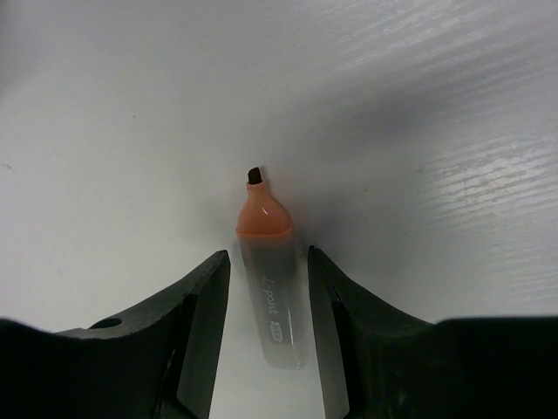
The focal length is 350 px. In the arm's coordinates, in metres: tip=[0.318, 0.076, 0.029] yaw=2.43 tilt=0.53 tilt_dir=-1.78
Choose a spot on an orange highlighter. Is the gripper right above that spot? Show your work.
Orange highlighter: pixel (264, 229)
Where the gripper would land: (268, 256)
Gap right in the picture ≈ -0.001 m
Gap up in the picture ≈ 0.014 m
Picture right, in the arm's axes = (cos(yaw), sin(yaw)) = (cos(2.43), sin(2.43)) = (-0.757, 0.653)
Picture up, in the arm's axes = (-sin(yaw), cos(yaw)) = (-0.653, -0.757)
Move = gap right × picture right + gap up × picture up = -0.001 × (-0.757, 0.653) + 0.014 × (-0.653, -0.757) = (-0.008, -0.011) m
New position = tip + move = (0.318, 0.076) + (-0.008, -0.011) = (0.310, 0.065) m
Distance to move = √((-0.008)² + (-0.011)²) = 0.014 m
Lined up (within 0.02 m)? 0.014 < 0.02, so yes
